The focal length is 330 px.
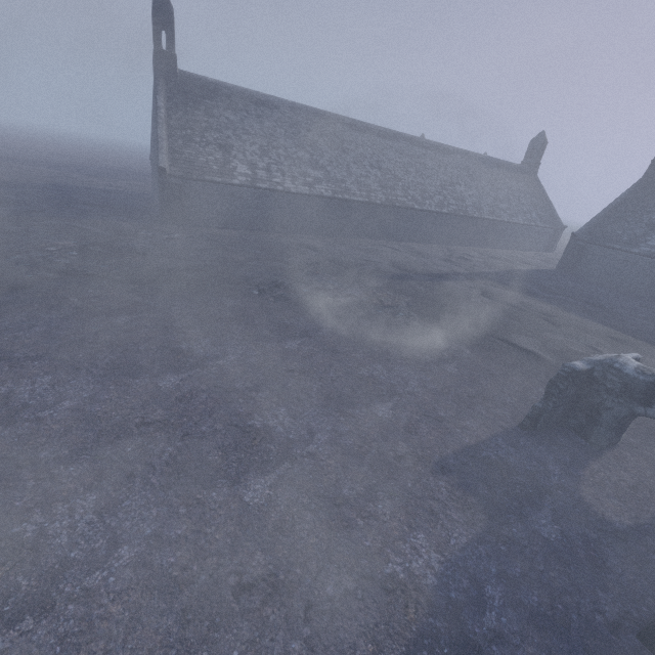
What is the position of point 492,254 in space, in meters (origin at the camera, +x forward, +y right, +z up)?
(31.44, 15.87, 7.02)

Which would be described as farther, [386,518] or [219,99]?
[219,99]

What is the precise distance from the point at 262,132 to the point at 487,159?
27837 mm

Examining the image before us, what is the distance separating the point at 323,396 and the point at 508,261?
91.7 ft

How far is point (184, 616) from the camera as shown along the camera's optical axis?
3.57 meters

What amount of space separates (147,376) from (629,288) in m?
32.5

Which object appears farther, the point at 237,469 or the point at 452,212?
the point at 452,212

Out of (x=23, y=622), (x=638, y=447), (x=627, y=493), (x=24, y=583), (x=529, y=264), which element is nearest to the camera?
(x=23, y=622)

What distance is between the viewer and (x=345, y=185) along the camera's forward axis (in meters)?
25.8

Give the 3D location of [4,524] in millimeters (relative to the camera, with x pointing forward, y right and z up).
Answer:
(4086, -4028, -2458)

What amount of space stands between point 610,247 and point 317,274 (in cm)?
2494

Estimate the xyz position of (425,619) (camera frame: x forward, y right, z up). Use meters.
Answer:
(3.91, 1.17, -3.49)

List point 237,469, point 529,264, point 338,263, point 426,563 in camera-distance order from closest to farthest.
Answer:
point 426,563 → point 237,469 → point 338,263 → point 529,264

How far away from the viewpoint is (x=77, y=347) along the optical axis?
24.9 ft

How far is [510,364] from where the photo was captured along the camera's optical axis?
10461 millimetres

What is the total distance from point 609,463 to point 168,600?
8465 mm

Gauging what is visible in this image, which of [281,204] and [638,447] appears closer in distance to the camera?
[638,447]

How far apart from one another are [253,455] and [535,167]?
5030 cm

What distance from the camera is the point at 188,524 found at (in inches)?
175

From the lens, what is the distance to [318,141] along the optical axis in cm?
2628

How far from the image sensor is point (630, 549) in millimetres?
5207

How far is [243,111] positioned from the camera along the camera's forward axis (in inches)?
936

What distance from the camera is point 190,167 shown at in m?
20.3
